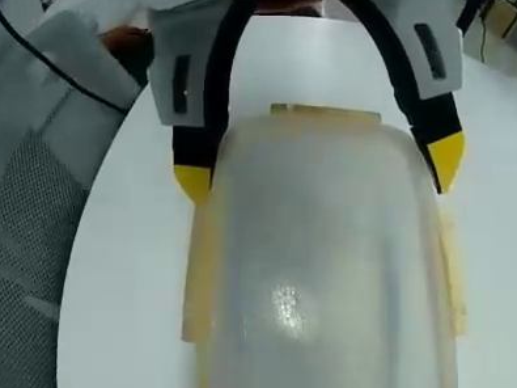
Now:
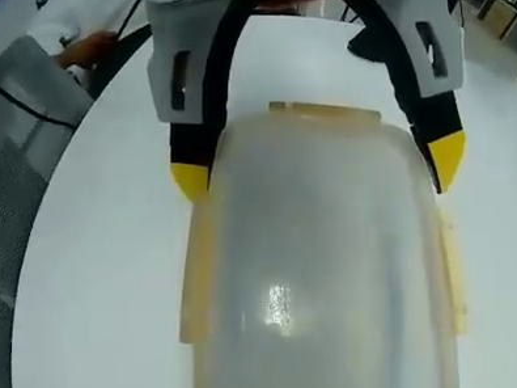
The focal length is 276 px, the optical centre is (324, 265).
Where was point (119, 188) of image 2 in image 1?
hidden
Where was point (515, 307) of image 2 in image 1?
out of view
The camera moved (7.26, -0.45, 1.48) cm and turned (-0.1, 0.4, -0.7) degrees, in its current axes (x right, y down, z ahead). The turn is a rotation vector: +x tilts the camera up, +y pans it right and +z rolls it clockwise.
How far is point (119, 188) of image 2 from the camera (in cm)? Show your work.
In image 1: hidden, so can't triangulate
Depth ≈ 17.6 cm
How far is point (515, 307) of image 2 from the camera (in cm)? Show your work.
In image 1: out of view, so can't triangulate
Depth ≈ 20.1 cm
